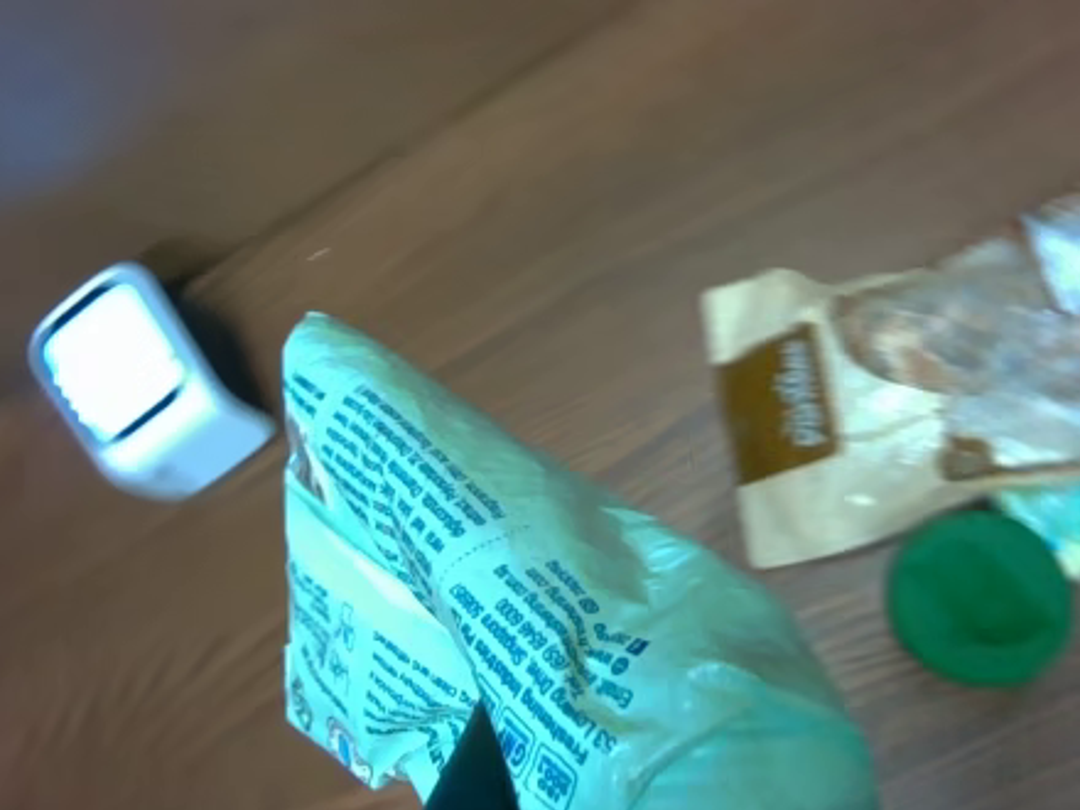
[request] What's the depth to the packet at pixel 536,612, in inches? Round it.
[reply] Maybe 3 inches.
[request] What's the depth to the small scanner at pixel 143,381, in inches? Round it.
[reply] Maybe 19 inches.
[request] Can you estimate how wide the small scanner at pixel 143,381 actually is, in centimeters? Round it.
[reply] About 14 centimeters across.
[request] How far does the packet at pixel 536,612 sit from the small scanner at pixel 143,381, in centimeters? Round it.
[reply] I get 48 centimeters.
